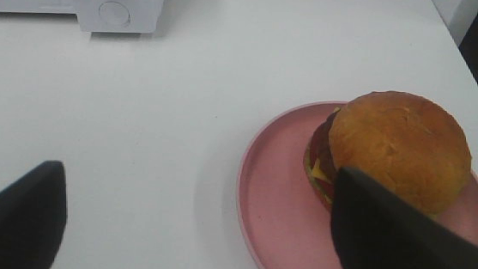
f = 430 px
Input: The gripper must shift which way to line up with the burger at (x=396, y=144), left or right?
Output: right
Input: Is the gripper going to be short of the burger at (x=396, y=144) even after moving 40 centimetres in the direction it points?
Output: no
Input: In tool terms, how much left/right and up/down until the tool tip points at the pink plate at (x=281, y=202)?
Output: right by 6.9 centimetres, down by 15.2 centimetres
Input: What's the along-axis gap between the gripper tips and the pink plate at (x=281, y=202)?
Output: around 20.2 centimetres
